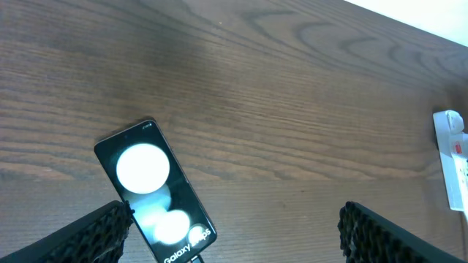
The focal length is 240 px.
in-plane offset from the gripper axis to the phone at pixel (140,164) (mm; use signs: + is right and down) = [-105, 77]
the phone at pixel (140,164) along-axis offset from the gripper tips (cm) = 15.0
